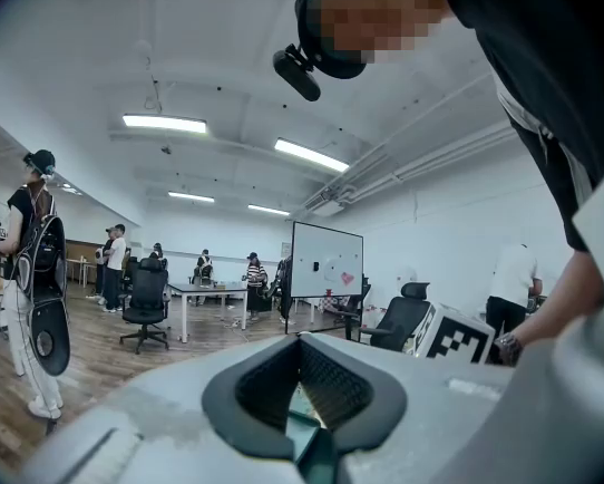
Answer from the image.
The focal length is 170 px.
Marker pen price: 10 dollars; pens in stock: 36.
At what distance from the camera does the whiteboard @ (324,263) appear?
2.08 m

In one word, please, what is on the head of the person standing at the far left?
Cap

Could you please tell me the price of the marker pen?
The marker pen costs 10 dollars.

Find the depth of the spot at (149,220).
4.00 m

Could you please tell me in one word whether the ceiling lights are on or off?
On

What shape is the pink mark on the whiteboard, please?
The pink mark is shaped like a heart.

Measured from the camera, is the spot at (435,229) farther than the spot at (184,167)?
No

